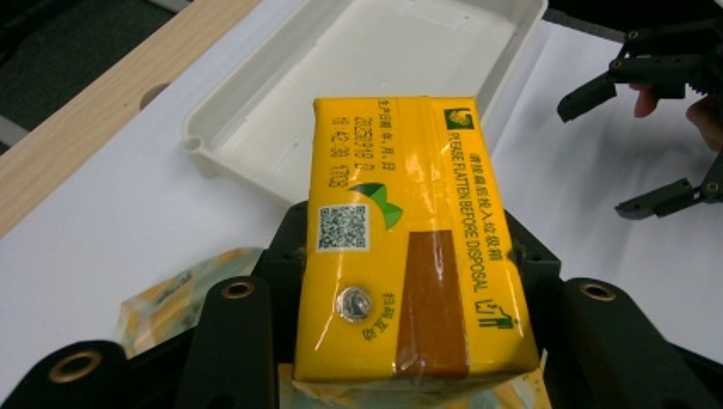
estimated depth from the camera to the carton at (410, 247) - 7.4cm.
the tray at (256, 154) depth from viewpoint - 31.8cm.
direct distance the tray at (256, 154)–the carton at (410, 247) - 26.9cm.
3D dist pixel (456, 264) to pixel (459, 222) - 0.9cm.
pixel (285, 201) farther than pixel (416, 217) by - 18.9cm.
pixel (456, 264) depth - 7.2cm.
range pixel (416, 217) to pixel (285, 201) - 20.0cm.
